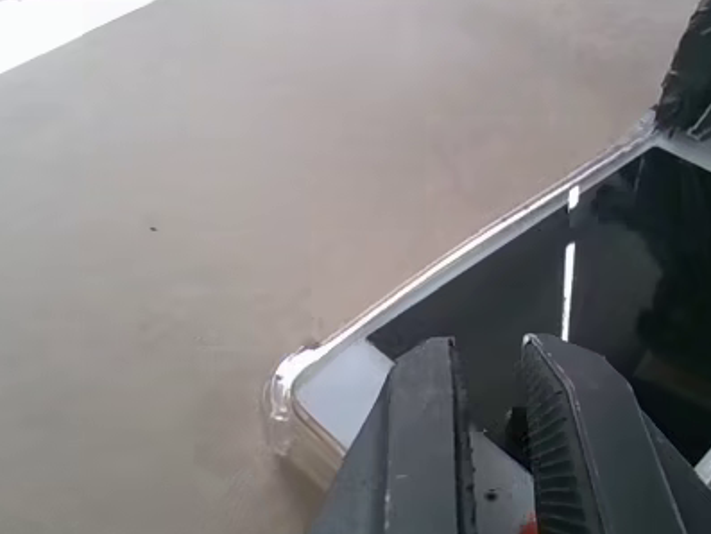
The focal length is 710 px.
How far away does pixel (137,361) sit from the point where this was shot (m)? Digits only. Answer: 0.118
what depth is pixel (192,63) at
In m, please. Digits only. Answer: 0.170
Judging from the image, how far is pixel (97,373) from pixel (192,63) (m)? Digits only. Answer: 0.083
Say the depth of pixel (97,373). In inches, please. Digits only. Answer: 4.6
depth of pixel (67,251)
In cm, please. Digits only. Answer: 13.1
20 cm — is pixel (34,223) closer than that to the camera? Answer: yes
